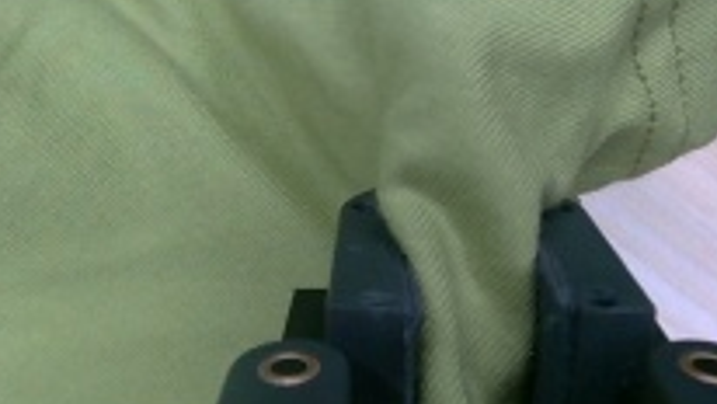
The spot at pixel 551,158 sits nine centimetres from the camera.
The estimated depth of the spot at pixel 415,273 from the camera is eight centimetres.
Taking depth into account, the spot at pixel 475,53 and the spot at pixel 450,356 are three centimetres apart.
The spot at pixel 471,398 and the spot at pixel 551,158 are three centimetres apart.
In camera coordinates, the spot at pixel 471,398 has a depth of eight centimetres.
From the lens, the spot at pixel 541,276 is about eight centimetres away.
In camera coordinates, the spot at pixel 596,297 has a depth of eight centimetres.
